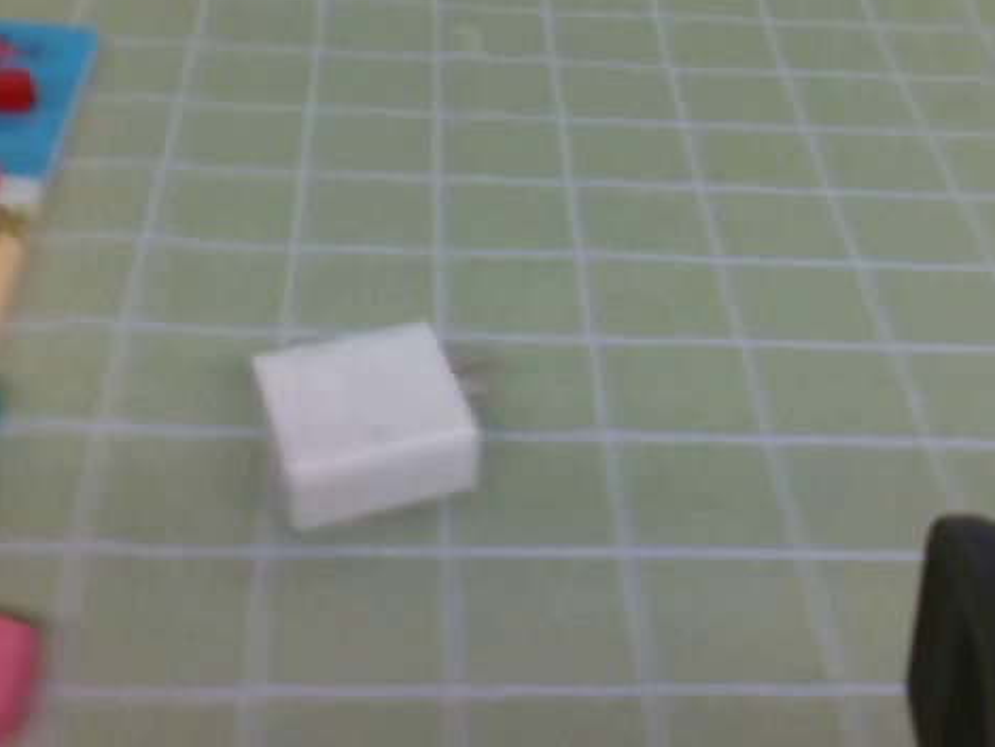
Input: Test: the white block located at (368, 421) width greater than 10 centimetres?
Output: Nope.
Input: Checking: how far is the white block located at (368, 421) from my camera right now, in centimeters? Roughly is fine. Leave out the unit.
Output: 29
